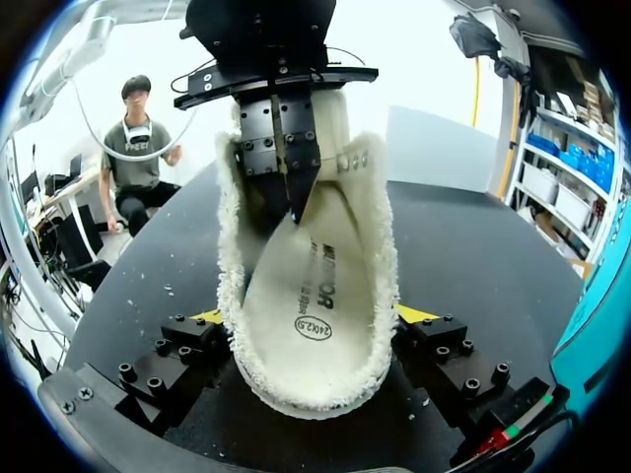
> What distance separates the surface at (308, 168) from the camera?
Looks like 12.5 cm.
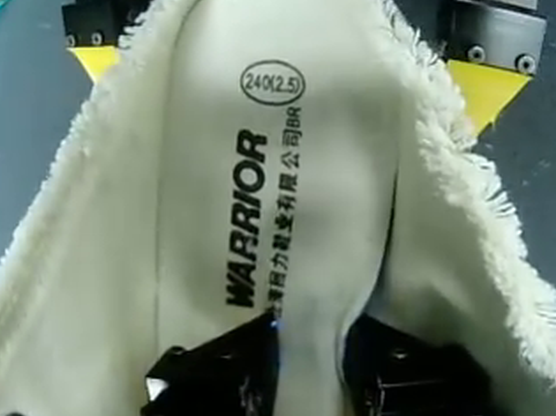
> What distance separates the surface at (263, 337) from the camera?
Looks like 9.3 cm.
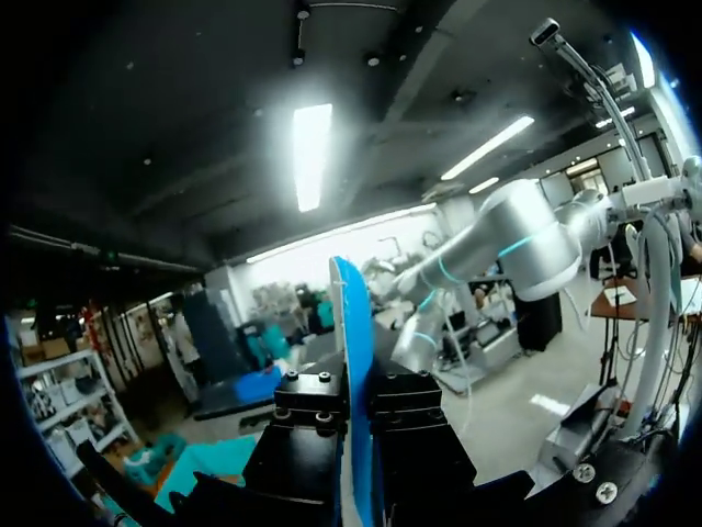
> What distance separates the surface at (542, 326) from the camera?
Looks like 147.4 cm.
